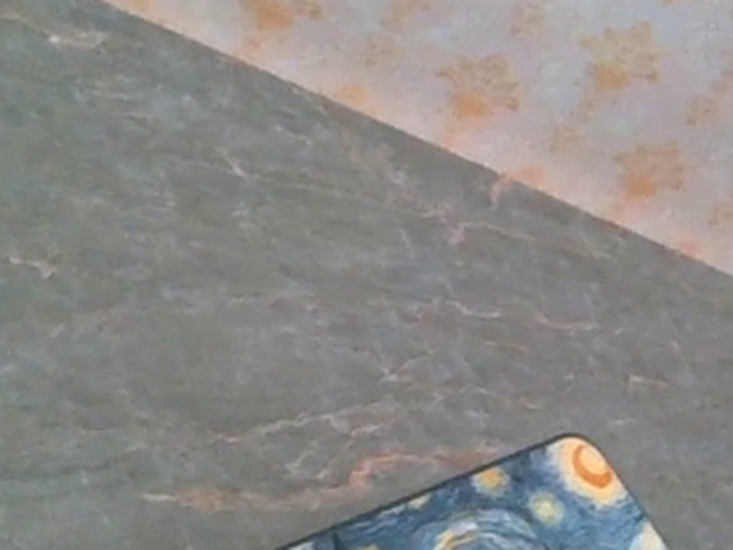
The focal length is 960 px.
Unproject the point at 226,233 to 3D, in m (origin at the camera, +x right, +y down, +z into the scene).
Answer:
(-0.070, -0.020, 0.492)

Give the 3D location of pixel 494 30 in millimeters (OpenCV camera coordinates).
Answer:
(81, -152, 612)

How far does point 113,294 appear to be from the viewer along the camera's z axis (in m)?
0.43

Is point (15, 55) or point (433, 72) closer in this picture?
point (15, 55)

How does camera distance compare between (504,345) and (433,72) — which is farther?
(433,72)

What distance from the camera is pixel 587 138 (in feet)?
2.17

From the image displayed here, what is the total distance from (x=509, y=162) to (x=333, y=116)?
13.3cm

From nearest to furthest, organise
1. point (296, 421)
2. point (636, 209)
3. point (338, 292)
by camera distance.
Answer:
point (296, 421)
point (338, 292)
point (636, 209)

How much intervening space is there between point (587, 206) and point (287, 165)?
0.24m

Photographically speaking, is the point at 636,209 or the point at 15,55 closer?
the point at 15,55

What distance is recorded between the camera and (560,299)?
23.22 inches

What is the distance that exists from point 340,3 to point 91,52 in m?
0.15

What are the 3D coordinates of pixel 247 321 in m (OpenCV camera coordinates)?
(-0.056, 0.023, 0.459)

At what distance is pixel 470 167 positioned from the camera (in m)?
0.64

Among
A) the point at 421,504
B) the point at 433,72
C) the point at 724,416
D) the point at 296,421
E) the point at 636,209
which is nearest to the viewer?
the point at 421,504

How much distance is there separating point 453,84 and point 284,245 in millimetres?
197

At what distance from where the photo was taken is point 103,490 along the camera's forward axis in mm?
366

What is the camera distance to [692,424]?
56.7 centimetres

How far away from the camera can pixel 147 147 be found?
0.51 metres

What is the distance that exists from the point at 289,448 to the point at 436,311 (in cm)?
14.1

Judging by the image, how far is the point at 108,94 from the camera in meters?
0.52

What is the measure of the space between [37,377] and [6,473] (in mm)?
46

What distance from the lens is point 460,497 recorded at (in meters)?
0.34
